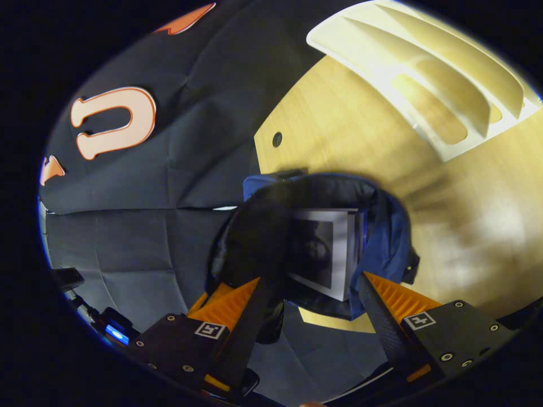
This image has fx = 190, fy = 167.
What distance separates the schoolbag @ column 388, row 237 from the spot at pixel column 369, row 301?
154 mm
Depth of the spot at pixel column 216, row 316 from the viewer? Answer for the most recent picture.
89 mm
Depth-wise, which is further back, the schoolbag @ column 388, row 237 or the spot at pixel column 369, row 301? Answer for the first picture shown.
the schoolbag @ column 388, row 237
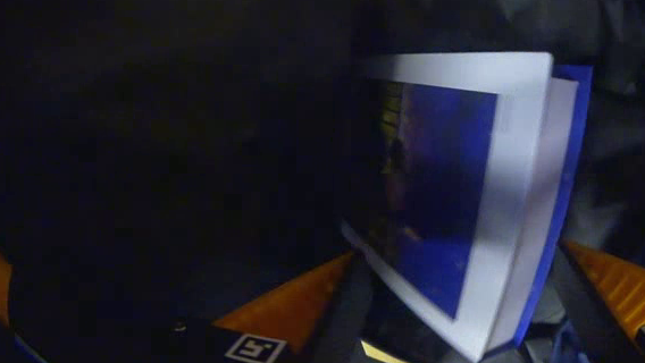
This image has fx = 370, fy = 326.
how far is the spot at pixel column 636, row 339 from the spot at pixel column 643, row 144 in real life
150 mm
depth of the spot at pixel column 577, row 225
189 mm
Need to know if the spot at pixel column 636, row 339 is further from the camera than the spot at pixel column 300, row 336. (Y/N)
N
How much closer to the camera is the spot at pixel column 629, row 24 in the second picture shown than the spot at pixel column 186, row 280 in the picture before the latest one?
614 mm
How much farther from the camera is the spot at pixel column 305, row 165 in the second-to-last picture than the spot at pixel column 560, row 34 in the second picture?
282 mm
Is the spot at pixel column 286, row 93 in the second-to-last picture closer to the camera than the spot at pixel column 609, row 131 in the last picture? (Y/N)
N
